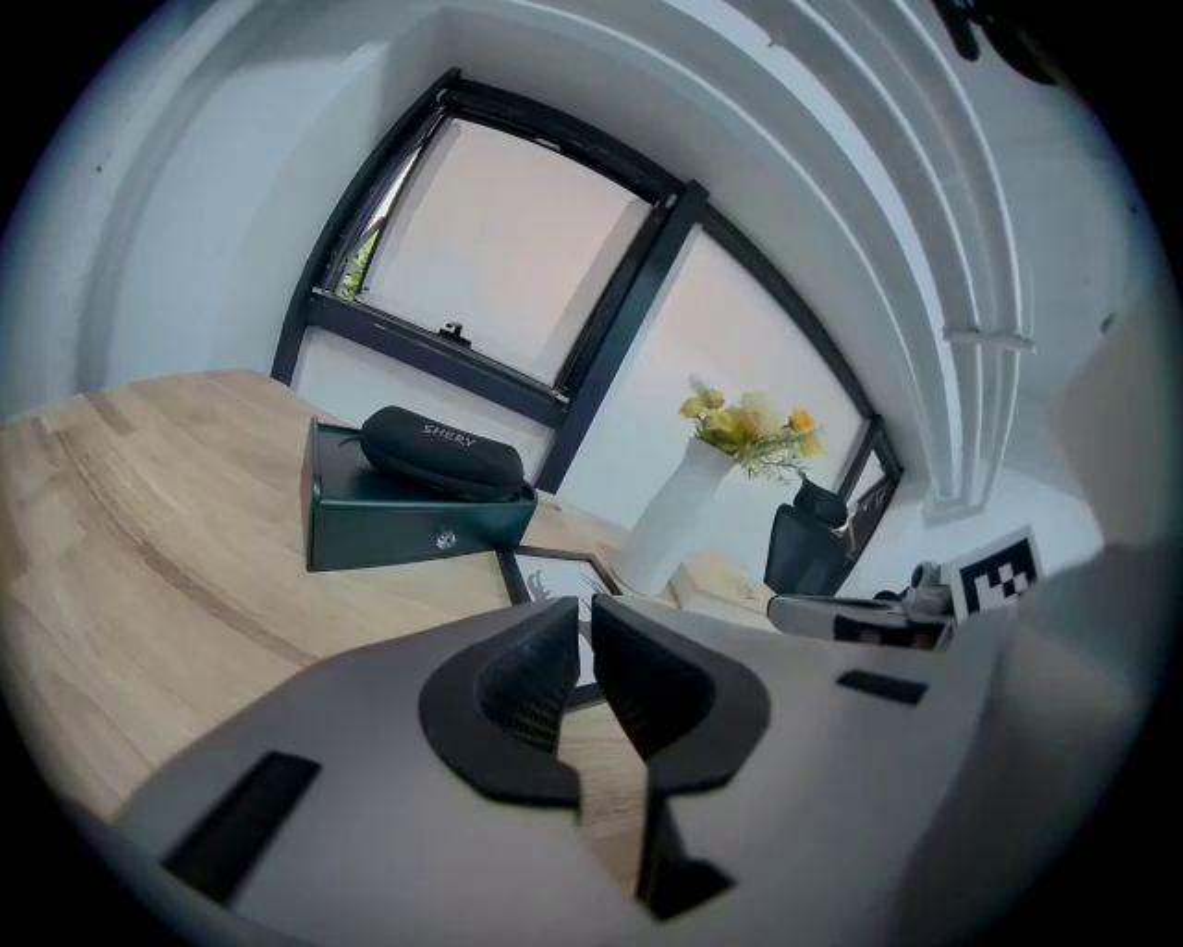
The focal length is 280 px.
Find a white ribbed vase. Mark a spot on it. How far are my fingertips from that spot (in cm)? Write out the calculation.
Where the fingertips would meet: at (608, 595), depth ~ 11.0 cm
White ribbed vase: at (671, 520), depth ~ 36.6 cm
Ahead = object depth - fingertip depth = 36.6 - 11.0 = 25.6 cm
Right of the fingertips ~ 10.5 cm
Down from the fingertips ~ 1.9 cm
Total distance = sqrt(ahead**2 + right**2 + down**2) = sqrt(25.6**2 + 10.5**2 + 1.9**2) = 27.7 cm
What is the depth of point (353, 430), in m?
0.249
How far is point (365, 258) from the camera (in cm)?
61.6
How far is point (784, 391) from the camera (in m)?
1.061
